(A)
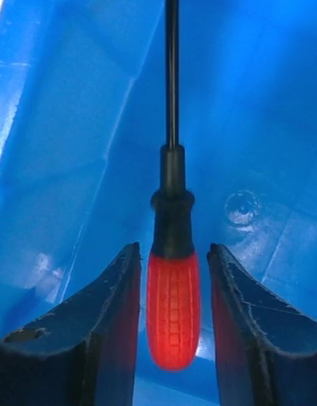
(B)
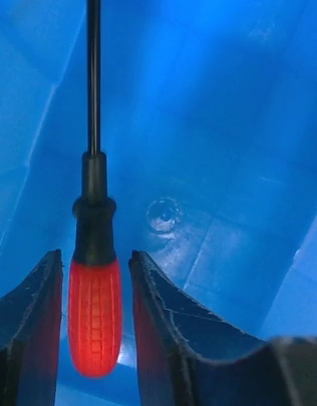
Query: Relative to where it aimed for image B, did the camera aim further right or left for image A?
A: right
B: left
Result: B: left
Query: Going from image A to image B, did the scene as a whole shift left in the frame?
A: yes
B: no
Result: A: yes
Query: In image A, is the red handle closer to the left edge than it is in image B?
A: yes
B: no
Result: B: no
